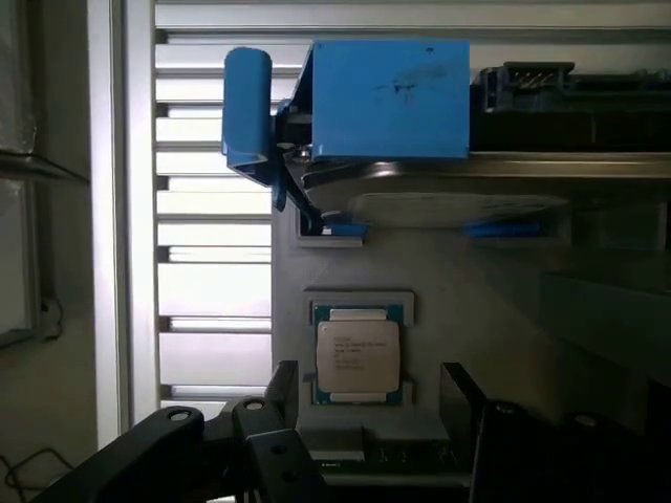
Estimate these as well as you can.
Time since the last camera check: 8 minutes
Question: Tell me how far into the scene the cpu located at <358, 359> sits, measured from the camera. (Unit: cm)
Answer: 21.1

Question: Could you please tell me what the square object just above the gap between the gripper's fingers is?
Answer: It is a computer processor with a silver metal lid and a green edge.

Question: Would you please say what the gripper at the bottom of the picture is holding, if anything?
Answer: The gripper doesn't appear to be holding anything, as its fingers are open.

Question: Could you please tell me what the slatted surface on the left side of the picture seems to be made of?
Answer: Metal, probably aluminium.

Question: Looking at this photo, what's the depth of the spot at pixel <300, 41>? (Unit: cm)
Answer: 22.6

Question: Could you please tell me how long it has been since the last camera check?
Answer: It has been 8 minutes since the last camera check.

